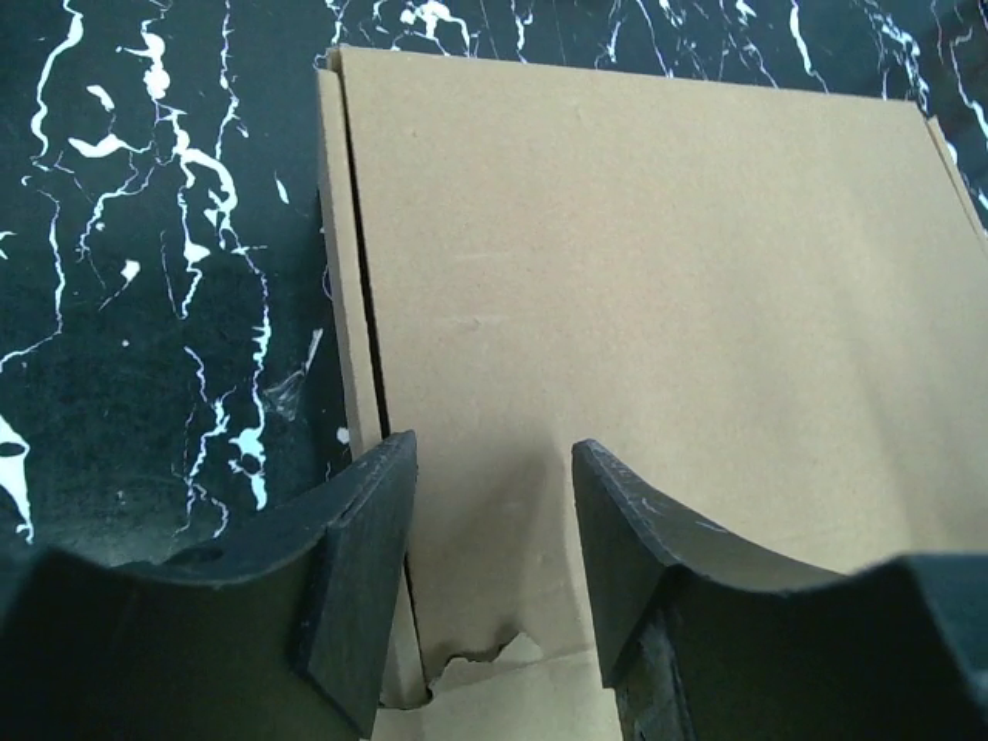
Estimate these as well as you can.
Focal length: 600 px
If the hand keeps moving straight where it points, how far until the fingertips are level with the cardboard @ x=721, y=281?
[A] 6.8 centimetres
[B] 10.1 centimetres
[A] 6.8 centimetres

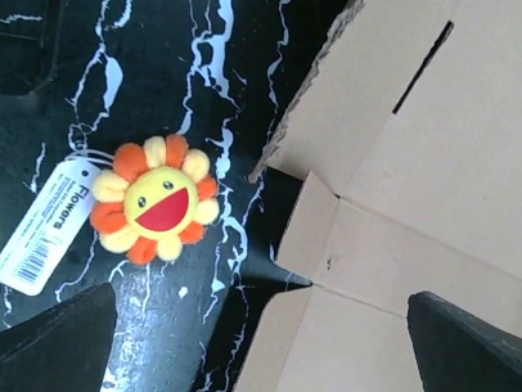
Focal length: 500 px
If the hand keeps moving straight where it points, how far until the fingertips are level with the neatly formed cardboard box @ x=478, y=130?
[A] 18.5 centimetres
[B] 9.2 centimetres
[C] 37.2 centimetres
[A] 18.5 centimetres

